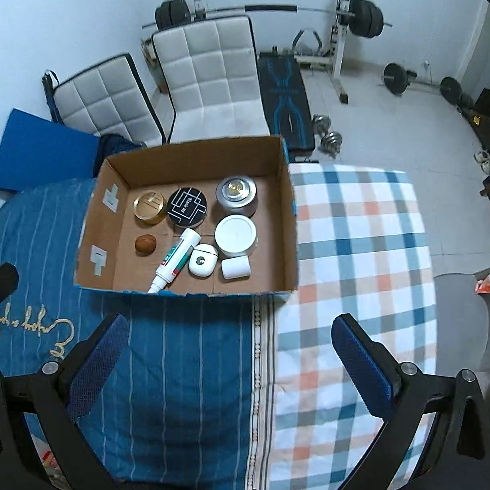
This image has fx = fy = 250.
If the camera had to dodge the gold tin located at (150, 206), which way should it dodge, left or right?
right

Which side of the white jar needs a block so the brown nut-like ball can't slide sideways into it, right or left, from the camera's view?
left

